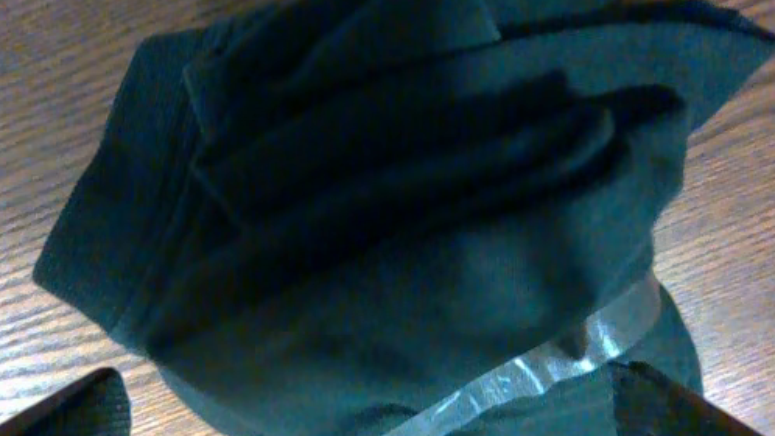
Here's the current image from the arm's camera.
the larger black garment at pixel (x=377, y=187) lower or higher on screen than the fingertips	higher
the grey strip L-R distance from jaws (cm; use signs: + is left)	-5.6
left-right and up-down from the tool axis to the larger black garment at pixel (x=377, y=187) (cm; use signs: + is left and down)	(-0.5, -3.8)
